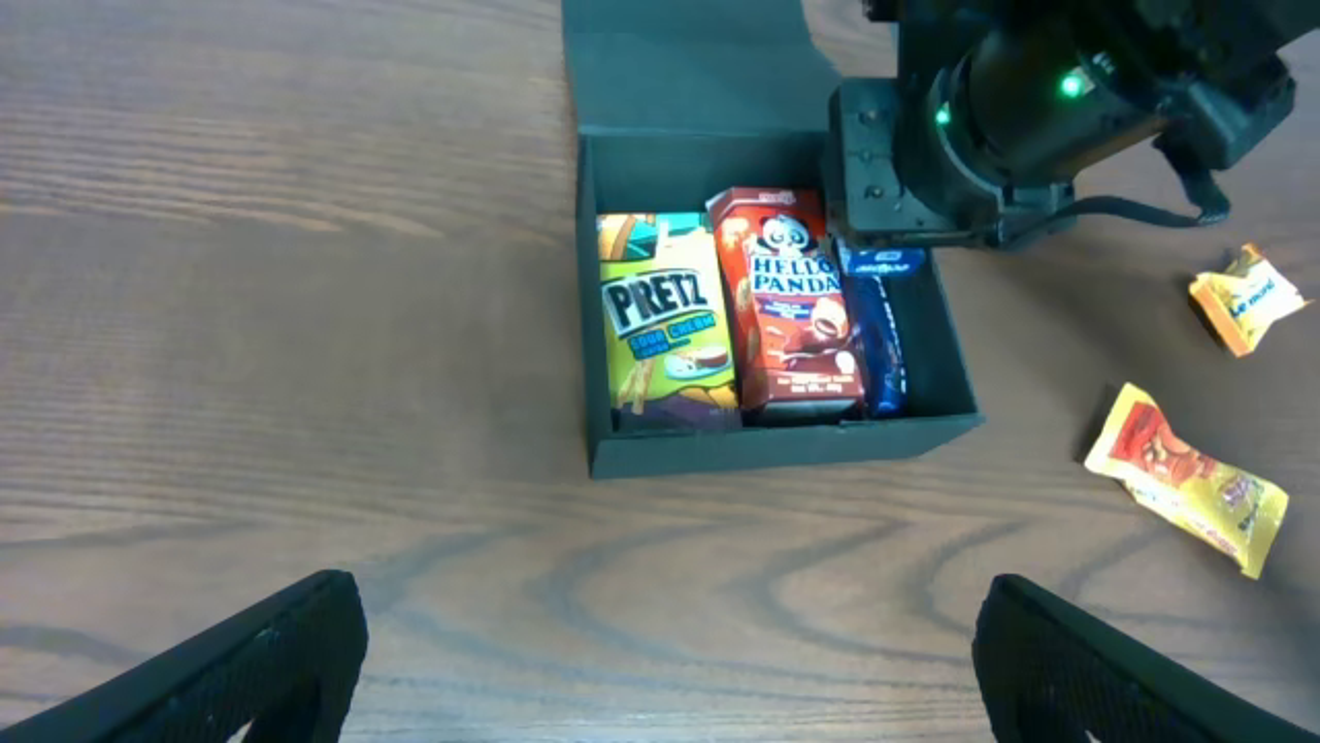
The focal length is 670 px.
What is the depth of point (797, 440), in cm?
34.0
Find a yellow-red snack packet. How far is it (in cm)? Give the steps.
Pixel: (1191, 479)
Edge pixels: (1104, 422), (1273, 536)
Size in the image = sqrt((1273 - 1104)**2 + (536 - 422)**2) = 204 px
Real size ~ 12.3 cm
Distance from the camera = focal length * real size / size in the image = 670 * 12.3 / 204 = 40.4 cm
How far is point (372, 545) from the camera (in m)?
0.35
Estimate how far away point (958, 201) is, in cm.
25.2
